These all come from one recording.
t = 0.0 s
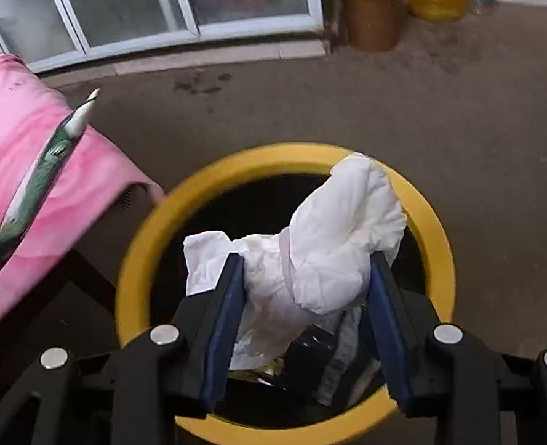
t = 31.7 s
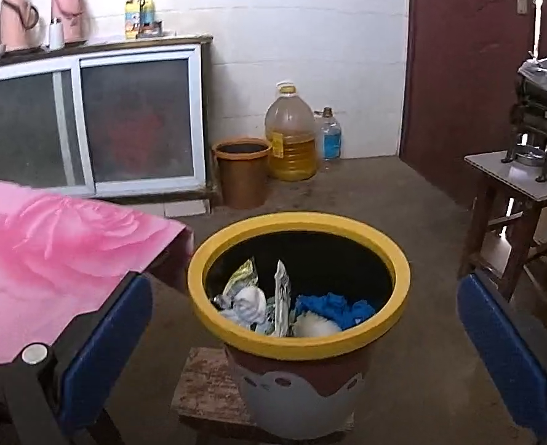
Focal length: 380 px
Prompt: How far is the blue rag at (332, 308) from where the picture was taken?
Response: Around 52.9 cm.

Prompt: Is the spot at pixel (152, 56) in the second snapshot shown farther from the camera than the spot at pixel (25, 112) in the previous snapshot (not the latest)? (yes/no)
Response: Yes.

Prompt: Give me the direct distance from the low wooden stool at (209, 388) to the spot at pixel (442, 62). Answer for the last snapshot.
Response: Around 173.3 cm.

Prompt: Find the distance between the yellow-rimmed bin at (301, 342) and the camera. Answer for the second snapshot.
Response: Around 34.4 cm.

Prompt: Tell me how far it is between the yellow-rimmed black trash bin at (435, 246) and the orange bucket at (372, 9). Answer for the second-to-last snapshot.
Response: Around 112.8 cm.

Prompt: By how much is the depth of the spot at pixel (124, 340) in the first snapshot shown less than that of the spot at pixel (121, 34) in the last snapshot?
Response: 136.1 cm.

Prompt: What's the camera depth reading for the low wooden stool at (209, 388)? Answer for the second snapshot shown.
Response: Around 60.4 cm.

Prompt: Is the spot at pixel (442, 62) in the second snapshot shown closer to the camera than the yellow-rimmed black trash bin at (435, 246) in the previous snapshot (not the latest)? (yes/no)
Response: No.

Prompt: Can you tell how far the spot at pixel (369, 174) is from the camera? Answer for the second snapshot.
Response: Around 200.9 cm.

